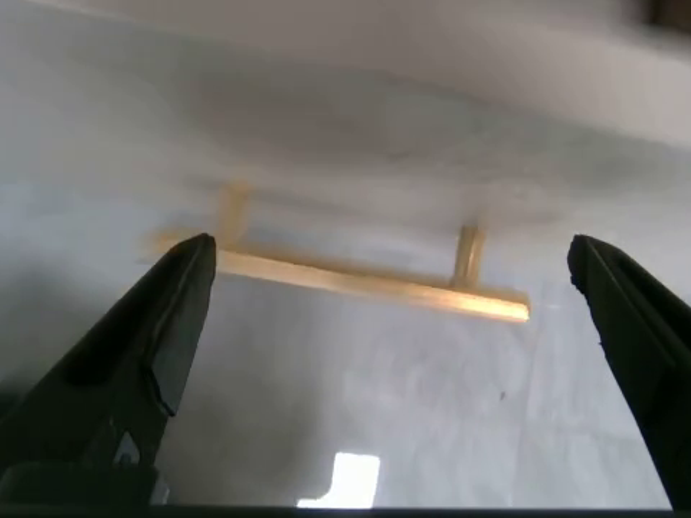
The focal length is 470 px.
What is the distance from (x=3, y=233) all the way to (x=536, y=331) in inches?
27.51

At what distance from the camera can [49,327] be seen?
56.9 centimetres

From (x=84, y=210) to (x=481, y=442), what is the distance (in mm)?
610

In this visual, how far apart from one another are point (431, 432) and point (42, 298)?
0.53 metres

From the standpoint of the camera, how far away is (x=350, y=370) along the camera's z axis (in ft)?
2.13

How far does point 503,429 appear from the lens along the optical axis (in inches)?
26.45

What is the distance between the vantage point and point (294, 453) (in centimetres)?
65.4

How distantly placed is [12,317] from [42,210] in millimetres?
131

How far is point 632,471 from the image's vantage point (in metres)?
0.68

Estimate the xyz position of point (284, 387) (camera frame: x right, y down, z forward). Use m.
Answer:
(-0.083, 0.175, 0.645)

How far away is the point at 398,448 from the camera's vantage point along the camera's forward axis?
2.174ft

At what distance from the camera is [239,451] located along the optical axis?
64.9 centimetres

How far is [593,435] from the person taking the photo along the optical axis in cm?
67.9

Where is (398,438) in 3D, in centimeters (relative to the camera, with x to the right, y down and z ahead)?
(7.4, 25.2, 66.1)
